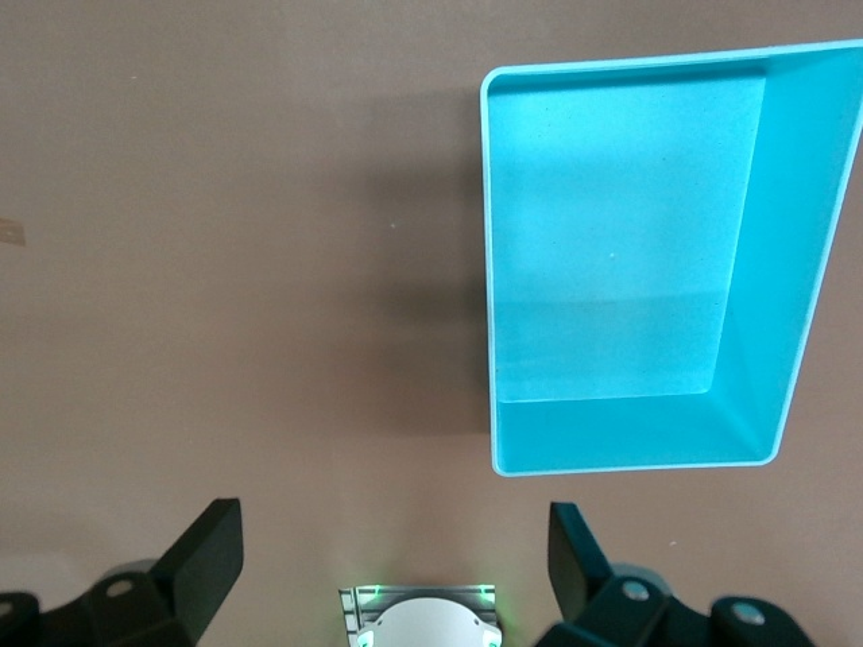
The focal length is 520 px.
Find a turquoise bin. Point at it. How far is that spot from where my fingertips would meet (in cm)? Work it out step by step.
Where the fingertips would meet: pixel (400, 515), depth ≈ 16.4 cm
Turquoise bin: pixel (666, 189), depth ≈ 44.2 cm
Ahead = object depth − fingertip depth = 44.2 − 16.4 = 27.8 cm
Right of the fingertips ≈ 20.8 cm
Down from the fingertips ≈ -17.6 cm
Distance = √(ahead² + right² + down²) = √(27.8² + 20.8² + (-17.6)²) = 38.9 cm
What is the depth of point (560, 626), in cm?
8.9
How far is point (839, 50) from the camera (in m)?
0.323
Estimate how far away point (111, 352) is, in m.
0.523
